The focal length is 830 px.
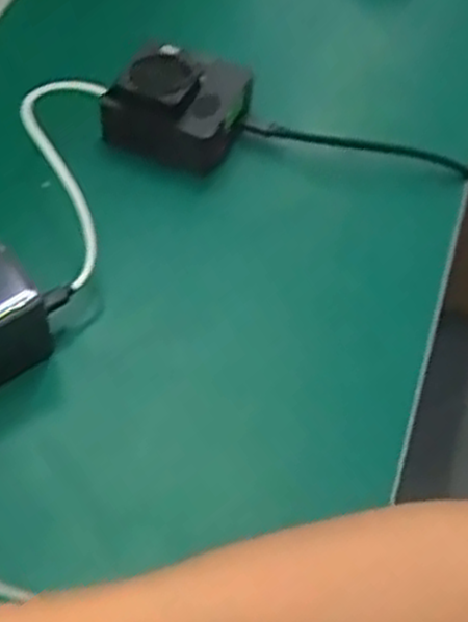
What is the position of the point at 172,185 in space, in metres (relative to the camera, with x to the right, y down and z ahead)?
(-0.040, -0.079, 0.534)

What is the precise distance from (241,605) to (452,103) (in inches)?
17.64

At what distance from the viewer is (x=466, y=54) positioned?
671 millimetres

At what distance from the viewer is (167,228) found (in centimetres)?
52.7

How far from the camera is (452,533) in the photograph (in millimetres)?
341

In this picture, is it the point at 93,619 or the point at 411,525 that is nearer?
the point at 93,619

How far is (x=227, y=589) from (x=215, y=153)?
289 mm

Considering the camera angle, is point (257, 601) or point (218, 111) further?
point (218, 111)

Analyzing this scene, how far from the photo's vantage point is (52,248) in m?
0.509

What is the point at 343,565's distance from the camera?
34.4 cm

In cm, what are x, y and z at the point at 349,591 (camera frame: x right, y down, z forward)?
(4.9, 11.8, 34.6)

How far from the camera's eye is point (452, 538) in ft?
1.116

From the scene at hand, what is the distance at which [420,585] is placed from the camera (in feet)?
1.119

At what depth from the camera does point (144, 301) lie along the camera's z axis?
51.6 centimetres

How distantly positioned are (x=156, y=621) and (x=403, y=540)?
0.107 metres

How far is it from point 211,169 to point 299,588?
0.282 m

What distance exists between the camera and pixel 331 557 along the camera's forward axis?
1.126 feet

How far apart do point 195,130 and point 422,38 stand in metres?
0.297

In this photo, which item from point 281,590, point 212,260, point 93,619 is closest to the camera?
point 93,619

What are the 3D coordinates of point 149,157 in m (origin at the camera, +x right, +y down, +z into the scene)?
(-0.054, -0.097, 0.532)

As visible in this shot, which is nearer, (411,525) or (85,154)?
(411,525)

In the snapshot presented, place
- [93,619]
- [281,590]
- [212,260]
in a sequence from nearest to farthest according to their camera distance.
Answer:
[93,619], [281,590], [212,260]
